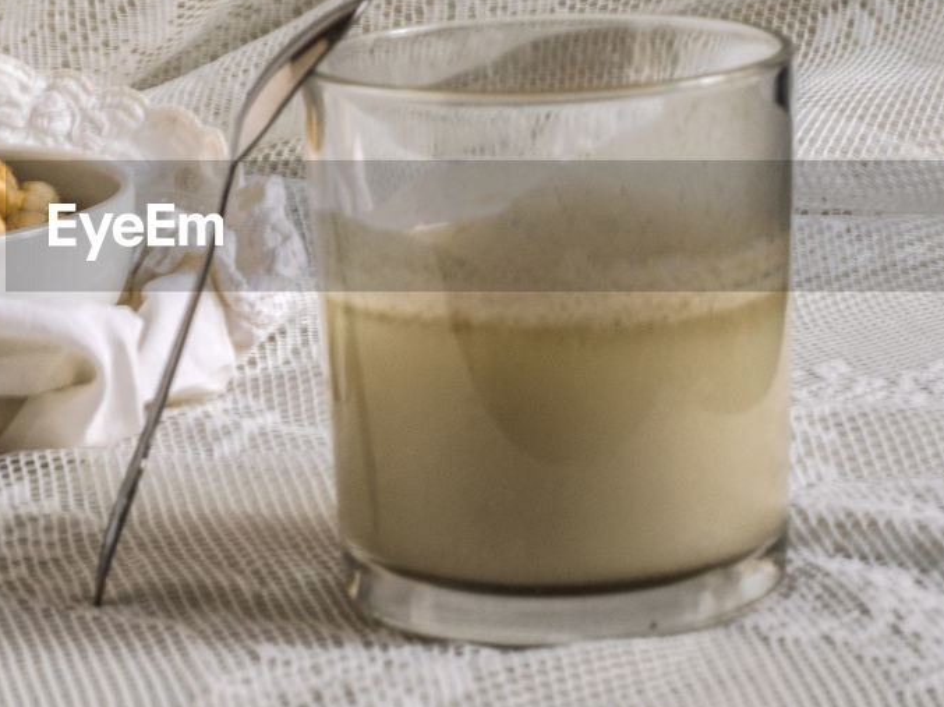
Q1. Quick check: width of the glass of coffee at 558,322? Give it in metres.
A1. To fit around the glass of coffee at 558,322, the fingers should spread 0.074 m.

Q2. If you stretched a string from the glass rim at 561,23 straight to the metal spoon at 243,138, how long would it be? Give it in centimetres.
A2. The real-world distance between the glass rim at 561,23 and the metal spoon at 243,138 is approximately 5.9 cm.

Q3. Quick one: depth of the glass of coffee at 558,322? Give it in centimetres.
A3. The glass of coffee at 558,322 sits 47.2 cm from the camera.

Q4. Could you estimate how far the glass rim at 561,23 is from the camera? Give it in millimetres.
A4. From the lens, the glass rim at 561,23 is about 512 mm away.

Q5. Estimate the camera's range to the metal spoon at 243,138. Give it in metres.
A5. The z-distance from the camera to the metal spoon at 243,138 is 0.515 m.

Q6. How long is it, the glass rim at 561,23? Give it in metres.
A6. The longest measurement of the glass rim at 561,23 is around 0.078 m.

